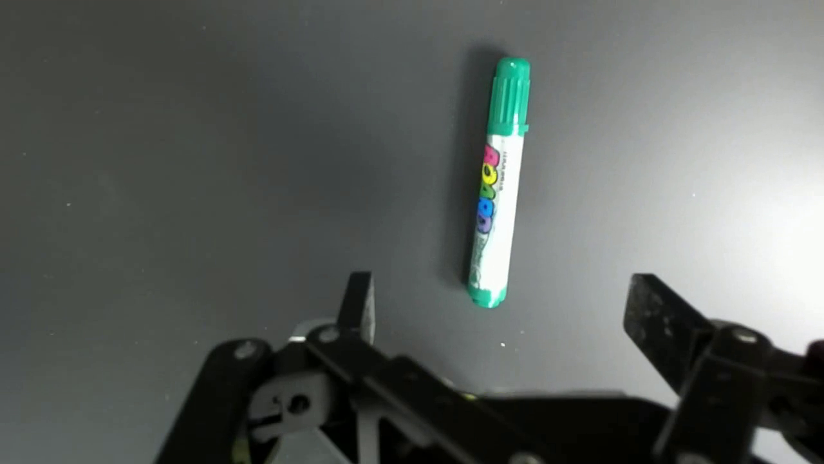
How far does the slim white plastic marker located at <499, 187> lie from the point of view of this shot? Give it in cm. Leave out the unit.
22.2

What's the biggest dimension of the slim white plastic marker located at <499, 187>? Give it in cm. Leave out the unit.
12.0

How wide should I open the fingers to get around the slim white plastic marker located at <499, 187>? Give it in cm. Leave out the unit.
1.8

